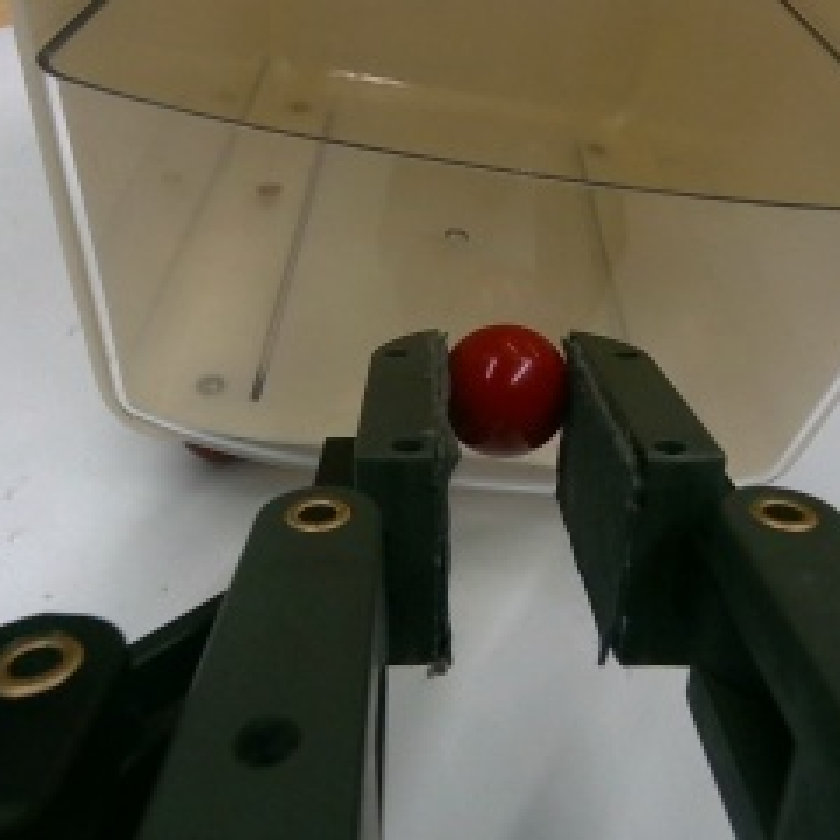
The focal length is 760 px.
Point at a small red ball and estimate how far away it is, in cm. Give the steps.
Location: (505, 362)
Endpoints: (507, 327), (507, 456)
Size in the image = 456 - 327 = 129 px
Physical size ~ 1.8 cm
Depth = focal length * physical size / size in the image = 760 * 1.8 / 129 = 10.6 cm
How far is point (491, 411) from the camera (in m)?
0.103
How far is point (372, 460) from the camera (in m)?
0.077
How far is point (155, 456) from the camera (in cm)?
15.3
